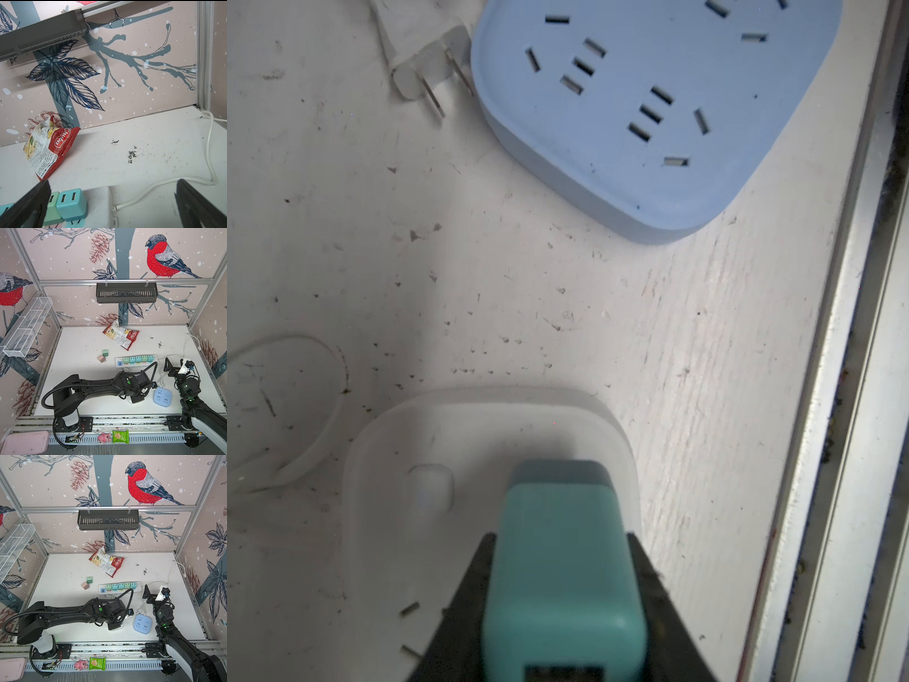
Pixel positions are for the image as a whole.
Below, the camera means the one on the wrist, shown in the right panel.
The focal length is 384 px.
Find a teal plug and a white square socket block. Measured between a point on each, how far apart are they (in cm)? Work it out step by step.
Teal plug: at (564, 555), depth ~ 6.8 cm
White square socket block: at (417, 450), depth ~ 12.2 cm
Offset across the image ~ 4.6 cm
Depth offset = 12.2 - 6.8 = 5.4 cm
Total distance = sqrt(offset across the image**2 + depth offset**2) = sqrt(4.6**2 + 5.4**2) = 7.1 cm
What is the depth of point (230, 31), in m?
0.15
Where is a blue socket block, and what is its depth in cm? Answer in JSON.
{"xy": [653, 107], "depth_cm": 11.8}
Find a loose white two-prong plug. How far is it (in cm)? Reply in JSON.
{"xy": [422, 64], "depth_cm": 13.8}
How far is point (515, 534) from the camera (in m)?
0.07
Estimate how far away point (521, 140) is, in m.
0.12
